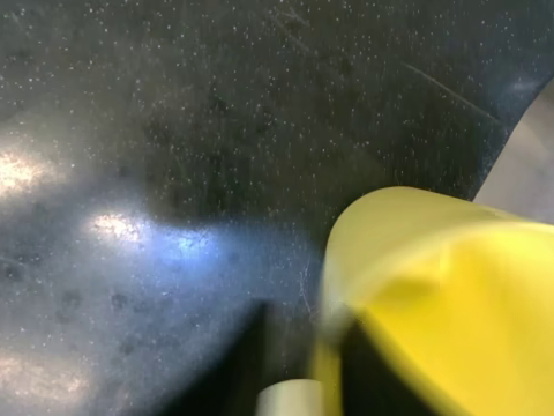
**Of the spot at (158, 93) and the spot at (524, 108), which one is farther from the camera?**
The spot at (524, 108).

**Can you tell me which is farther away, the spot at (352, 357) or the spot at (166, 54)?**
The spot at (166, 54).

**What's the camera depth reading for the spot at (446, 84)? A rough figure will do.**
About 151mm.

